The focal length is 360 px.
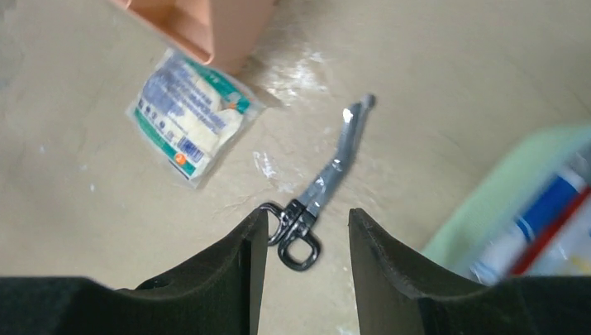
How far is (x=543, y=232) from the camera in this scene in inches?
7.91

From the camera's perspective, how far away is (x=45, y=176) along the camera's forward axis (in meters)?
0.369

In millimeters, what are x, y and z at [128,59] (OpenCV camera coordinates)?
(-148, -96, 327)

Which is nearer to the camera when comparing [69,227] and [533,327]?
[533,327]

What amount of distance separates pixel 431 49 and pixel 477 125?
2.41 inches

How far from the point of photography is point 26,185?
14.89 inches

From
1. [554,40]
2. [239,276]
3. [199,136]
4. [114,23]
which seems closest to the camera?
[239,276]

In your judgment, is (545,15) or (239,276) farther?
(545,15)

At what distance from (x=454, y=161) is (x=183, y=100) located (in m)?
0.214

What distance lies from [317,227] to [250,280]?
17.9 cm

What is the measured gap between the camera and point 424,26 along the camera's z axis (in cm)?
24.7

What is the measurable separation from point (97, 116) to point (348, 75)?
23.8 cm

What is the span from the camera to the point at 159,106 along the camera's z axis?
30.2 cm

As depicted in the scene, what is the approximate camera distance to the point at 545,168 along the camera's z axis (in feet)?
0.514

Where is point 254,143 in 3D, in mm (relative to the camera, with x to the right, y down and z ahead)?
(-33, -19, 293)

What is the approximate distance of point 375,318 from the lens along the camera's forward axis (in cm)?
8.7

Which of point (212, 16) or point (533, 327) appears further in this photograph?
point (212, 16)

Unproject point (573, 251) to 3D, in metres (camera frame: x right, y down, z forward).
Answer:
(0.157, 0.048, 0.193)

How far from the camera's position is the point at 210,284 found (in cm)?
7.2

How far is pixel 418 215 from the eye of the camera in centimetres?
25.5

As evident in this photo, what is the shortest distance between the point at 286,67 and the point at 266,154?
0.069m

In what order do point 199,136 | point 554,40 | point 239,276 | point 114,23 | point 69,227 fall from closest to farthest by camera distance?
point 239,276
point 554,40
point 199,136
point 114,23
point 69,227

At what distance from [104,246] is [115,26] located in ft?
0.671
